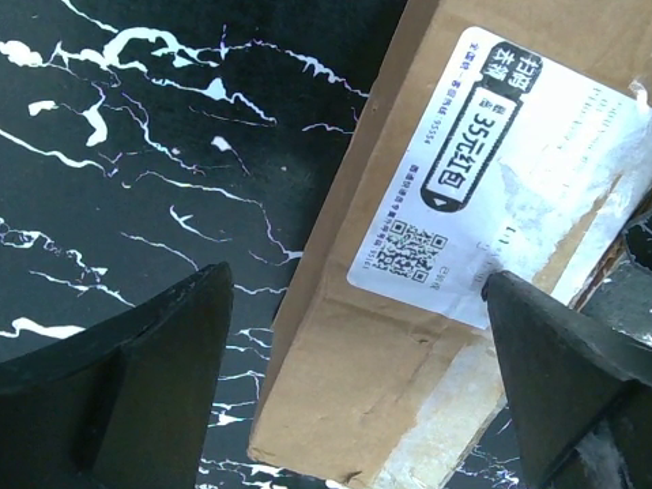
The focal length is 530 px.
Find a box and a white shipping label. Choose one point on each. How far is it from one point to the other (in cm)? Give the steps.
Box: at (580, 22), depth ~ 11.7 cm
White shipping label: at (526, 149), depth ~ 13.2 cm
Difference across the image ~ 2.8 cm
Depth difference = 13.2 - 11.7 = 1.5 cm
Total distance = sqrt(difference across the image**2 + depth difference**2) = sqrt(2.8**2 + 1.5**2) = 3.2 cm
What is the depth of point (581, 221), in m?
0.14
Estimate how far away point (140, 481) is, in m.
0.09
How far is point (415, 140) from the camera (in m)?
0.13
